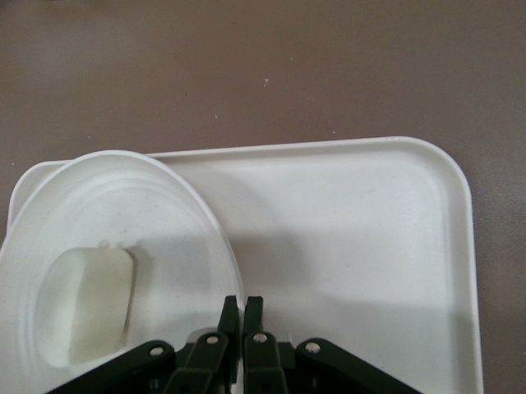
- Is the bun at pixel column 86, row 304's width under 0.03 m?
(A) Yes
(B) No
- B
